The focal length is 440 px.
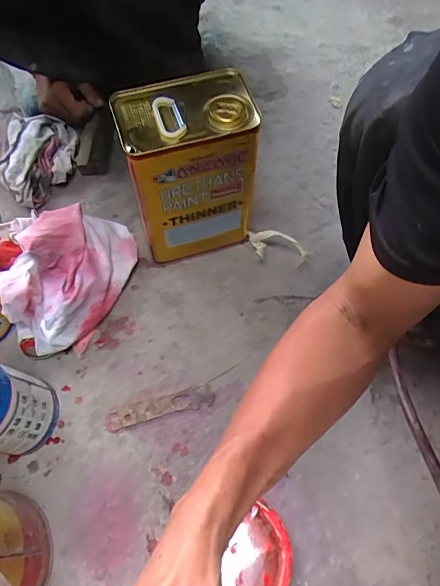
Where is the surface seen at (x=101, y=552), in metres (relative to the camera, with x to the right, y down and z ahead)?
(-0.144, 0.315, 0.535)

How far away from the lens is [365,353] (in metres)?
0.364

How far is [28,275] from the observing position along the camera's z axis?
625 millimetres

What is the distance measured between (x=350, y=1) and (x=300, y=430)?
100.0cm

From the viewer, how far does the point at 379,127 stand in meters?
0.316

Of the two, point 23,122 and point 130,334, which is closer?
point 130,334

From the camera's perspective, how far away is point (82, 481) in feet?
1.864

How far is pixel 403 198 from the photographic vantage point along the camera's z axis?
0.289m

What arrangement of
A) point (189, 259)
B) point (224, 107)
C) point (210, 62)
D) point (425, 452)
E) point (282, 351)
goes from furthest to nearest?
point (210, 62)
point (189, 259)
point (224, 107)
point (425, 452)
point (282, 351)

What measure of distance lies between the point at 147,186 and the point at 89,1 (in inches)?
7.63

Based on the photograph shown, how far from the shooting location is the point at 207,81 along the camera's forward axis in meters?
0.544

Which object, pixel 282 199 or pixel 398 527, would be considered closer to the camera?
pixel 398 527

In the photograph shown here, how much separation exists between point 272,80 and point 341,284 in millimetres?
656

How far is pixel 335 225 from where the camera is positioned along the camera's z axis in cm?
73.6

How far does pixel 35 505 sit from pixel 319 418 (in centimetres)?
42.1

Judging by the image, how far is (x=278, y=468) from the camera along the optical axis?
1.064 feet

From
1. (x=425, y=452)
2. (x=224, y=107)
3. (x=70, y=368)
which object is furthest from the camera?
(x=70, y=368)

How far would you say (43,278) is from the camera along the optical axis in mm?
647

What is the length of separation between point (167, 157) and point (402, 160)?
11.50 inches

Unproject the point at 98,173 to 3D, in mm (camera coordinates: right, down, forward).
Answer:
(-216, -213, 786)

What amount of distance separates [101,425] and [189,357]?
151mm

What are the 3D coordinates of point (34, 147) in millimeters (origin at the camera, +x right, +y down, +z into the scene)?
(-310, -244, 737)

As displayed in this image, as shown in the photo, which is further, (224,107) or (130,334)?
(130,334)
